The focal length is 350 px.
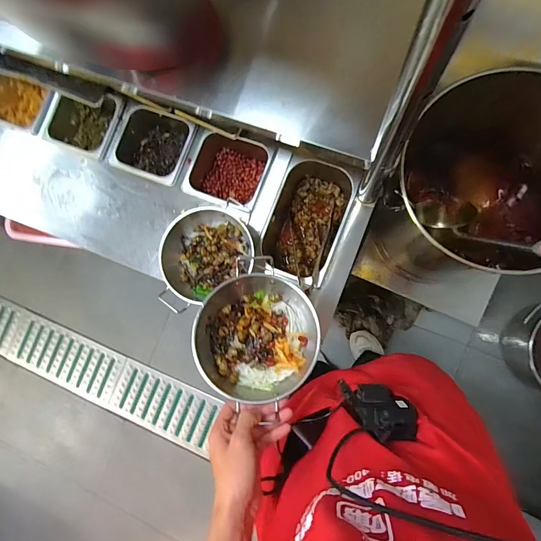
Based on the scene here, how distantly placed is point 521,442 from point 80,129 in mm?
1764

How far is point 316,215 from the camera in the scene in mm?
801

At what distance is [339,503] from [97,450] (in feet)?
5.347

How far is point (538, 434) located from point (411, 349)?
20.17 inches

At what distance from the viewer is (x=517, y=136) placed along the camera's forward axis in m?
0.750

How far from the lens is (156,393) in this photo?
153.2 cm

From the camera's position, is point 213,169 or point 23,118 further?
point 23,118

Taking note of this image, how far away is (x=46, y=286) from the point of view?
1650 mm

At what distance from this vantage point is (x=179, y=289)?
713 millimetres

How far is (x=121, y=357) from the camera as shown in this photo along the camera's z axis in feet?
5.197

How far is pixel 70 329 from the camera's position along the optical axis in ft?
5.360

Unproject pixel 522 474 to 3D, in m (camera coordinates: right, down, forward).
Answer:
(0.922, 0.745, 1.288)

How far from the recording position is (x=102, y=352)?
1.598 m

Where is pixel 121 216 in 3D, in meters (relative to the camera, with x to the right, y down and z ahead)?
(-0.334, -0.121, 0.791)

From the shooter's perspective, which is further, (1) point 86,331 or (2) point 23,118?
(1) point 86,331

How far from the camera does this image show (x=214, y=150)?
2.733 feet

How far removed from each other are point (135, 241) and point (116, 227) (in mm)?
58

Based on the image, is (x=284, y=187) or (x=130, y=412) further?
(x=130, y=412)

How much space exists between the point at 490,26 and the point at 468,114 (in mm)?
203

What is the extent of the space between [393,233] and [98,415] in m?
1.480

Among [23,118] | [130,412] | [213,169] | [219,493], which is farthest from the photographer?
[130,412]

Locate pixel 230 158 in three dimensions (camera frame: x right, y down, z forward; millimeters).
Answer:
(-94, -265, 831)

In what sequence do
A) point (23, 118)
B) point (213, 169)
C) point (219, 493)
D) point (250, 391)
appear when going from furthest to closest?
point (23, 118), point (213, 169), point (250, 391), point (219, 493)
